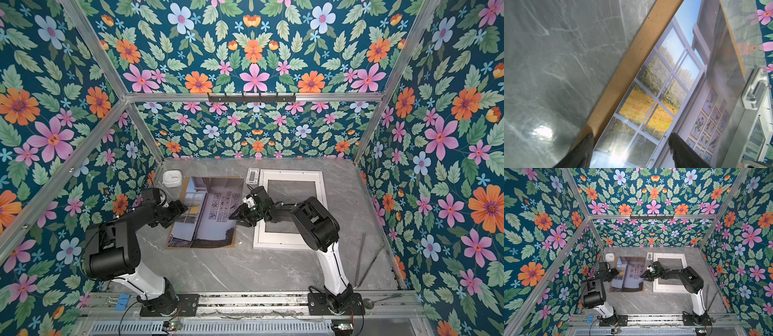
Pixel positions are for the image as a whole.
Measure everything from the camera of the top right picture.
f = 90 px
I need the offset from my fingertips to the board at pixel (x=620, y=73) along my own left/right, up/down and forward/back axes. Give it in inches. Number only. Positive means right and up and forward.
(-0.5, 2.1, 1.4)
